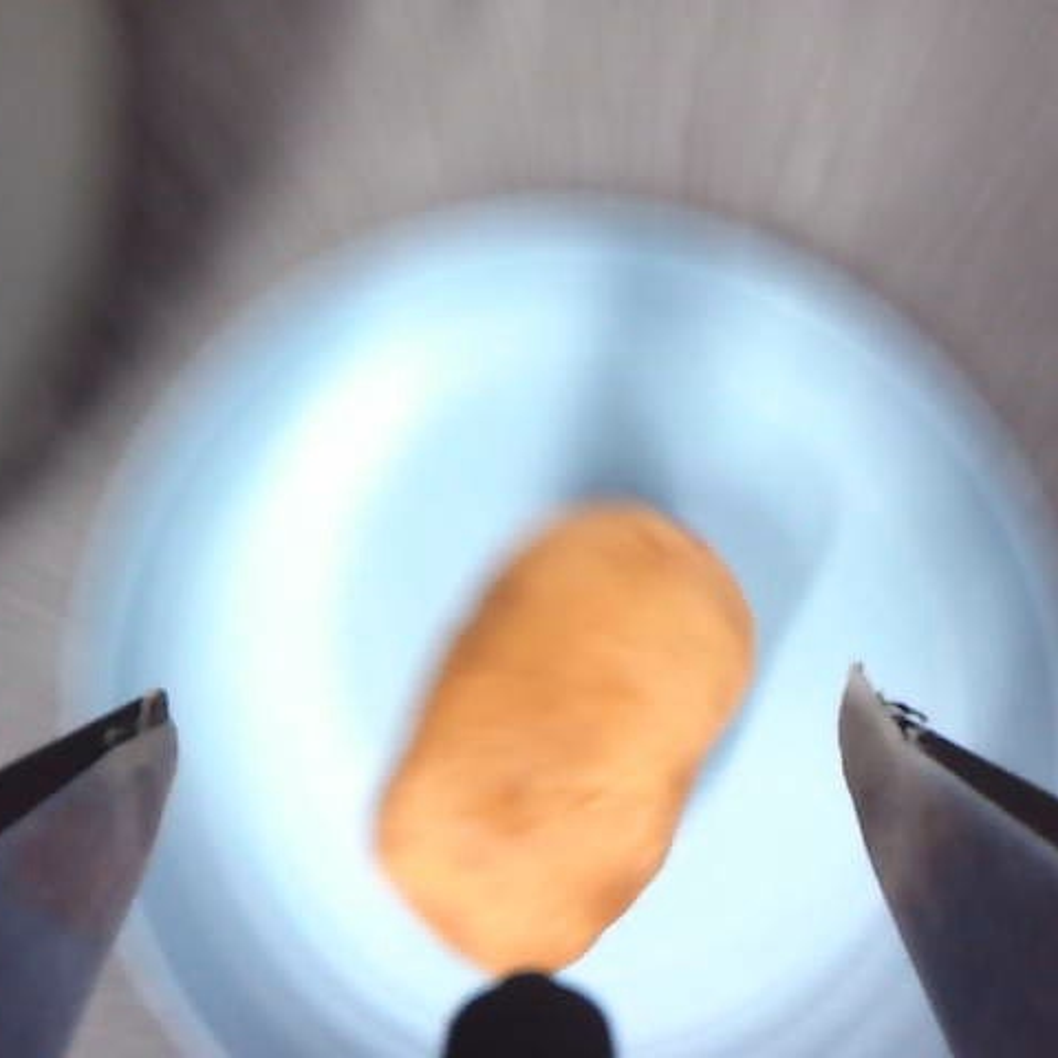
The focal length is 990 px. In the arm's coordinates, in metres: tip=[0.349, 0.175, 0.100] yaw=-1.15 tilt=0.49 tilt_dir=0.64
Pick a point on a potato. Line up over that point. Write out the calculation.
Potato: pixel (596, 673)
Going straight down, the gripper lands at: (534, 701)
Offset right in the image ~ 0.010 m
Offset up in the image ~ 0.005 m
Image right, in the arm's axes = (cos(yaw), sin(yaw)) = (cos(-1.15), sin(-1.15)) = (0.408, -0.913)
Image up, in the arm's axes = (-sin(yaw), cos(yaw)) = (0.913, 0.408)
Move = offset right * image right + offset up * image up = 0.010 * (0.408, -0.913) + 0.005 * (0.913, 0.408) = (0.009, -0.007) m
Goal = tip + move = (0.349, 0.175) + (0.009, -0.007) = (0.358, 0.168) m
Length of the move = sqrt(0.009**2 + (-0.007)**2) = 0.011 m
Lined up before moving (within 0.02 m)? 0.011 < 0.02, so yes
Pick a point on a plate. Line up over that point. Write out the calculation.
Plate: pixel (483, 369)
Going straight down, the gripper lands at: (534, 701)
Offset right in the image ~ -0.015 m
Offset up in the image ~ 0.069 m
Image right, in the arm's axes = (cos(yaw), sin(yaw)) = (cos(-1.15), sin(-1.15)) = (0.408, -0.913)
Image up, in the arm's axes = (-sin(yaw), cos(yaw)) = (0.913, 0.408)
Move = offset right * image right + offset up * image up = -0.015 * (0.408, -0.913) + 0.069 * (0.913, 0.408) = (0.057, 0.042) m
Goal = tip + move = (0.349, 0.175) + (0.057, 0.042) = (0.406, 0.217) m
Length of the move = sqrt(0.057**2 + 0.042**2) = 0.071 m
Lined up before moving (within 0.02 m)? 0.071 >= 0.02, so no
